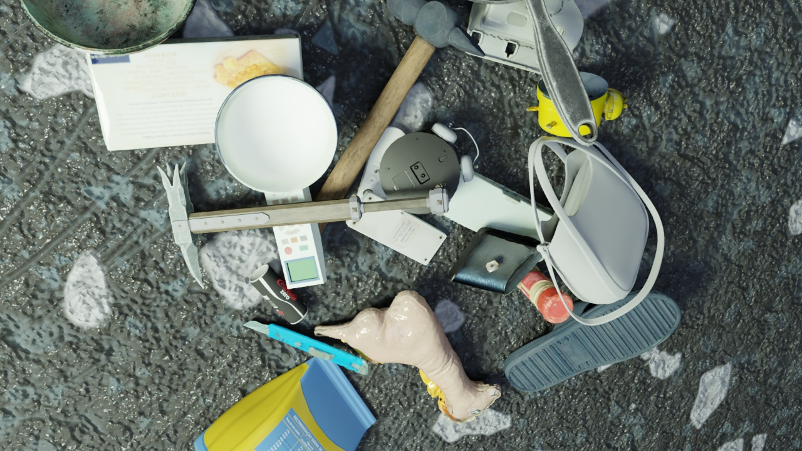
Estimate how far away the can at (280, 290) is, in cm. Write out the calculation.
Opposite edges: (256, 269), (302, 320)
Actual span ≈ 8.6 cm
Apparent span = √((302 - 256)² + (320 - 269)²) = 69 px
Focal length ≈ 570 px
Depth = focal length · actual span / apparent span = 570 · 8.6 / 69 = 71.0 cm
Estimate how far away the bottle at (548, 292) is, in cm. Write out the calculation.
Opposite edges: (525, 276), (568, 318)
Actual span ≈ 8.1 cm
Apparent span = √((568 - 525)² + (318 - 276)²) = 60 px
Depth = focal length · actual span / apparent span = 570 · 8.1 / 60 = 77.0 cm
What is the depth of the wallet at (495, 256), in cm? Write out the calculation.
Opposite edges: (449, 276), (538, 241)
Actual span ≈ 12.7 cm
Apparent span = √((538 - 449)² + (276 - 241)²) = 96 px
Depth = focal length · actual span / apparent span = 570 · 12.7 / 96 = 75.4 cm
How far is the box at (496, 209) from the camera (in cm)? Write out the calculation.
Opposite edges: (453, 195), (537, 238)
Actual span ≈ 12.4 cm
Apparent span = √((537 - 453)² + (238 - 195)²) = 94 px
Depth = focal length · actual span / apparent span = 570 · 12.4 / 94 = 75.2 cm
